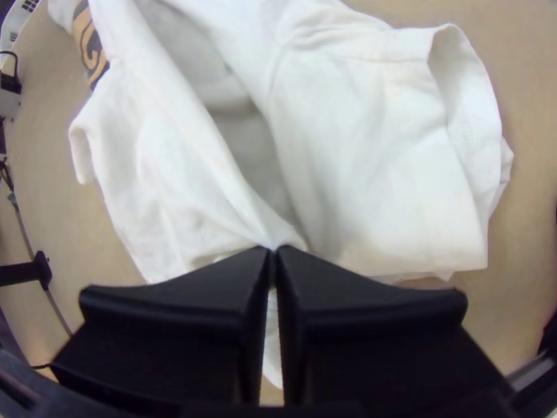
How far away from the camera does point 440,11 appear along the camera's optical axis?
158 millimetres

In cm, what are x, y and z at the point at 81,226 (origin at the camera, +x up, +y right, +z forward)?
(-2.7, -22.6, 25.6)

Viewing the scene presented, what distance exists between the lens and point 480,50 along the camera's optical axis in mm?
153

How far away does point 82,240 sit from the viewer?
10.10 inches

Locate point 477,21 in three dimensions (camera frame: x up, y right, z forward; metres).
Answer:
(0.158, 0.180, 0.150)

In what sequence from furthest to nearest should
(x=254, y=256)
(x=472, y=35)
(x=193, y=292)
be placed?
(x=472, y=35) > (x=254, y=256) > (x=193, y=292)

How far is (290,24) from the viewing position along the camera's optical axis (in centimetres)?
16.8

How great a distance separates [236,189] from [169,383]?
9.7 centimetres

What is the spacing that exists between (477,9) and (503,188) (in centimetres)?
16.5

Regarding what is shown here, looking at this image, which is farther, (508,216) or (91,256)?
(91,256)

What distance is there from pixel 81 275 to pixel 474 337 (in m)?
0.41

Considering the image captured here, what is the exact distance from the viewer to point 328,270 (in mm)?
71

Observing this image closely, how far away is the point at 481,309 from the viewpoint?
0.17m

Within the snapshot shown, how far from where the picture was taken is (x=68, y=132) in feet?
0.85

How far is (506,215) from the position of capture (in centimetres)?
15.9

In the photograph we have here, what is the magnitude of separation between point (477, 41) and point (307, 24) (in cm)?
15.0

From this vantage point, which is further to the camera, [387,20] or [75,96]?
[75,96]

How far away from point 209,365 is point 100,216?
0.902 ft

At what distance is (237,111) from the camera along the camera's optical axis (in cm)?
18.9

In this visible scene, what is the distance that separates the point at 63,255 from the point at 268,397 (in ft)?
0.97

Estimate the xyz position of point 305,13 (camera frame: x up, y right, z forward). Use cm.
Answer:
(14.5, 2.1, 16.5)

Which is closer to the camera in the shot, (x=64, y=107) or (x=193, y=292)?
(x=193, y=292)

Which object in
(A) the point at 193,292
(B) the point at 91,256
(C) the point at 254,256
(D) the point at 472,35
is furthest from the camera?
(B) the point at 91,256
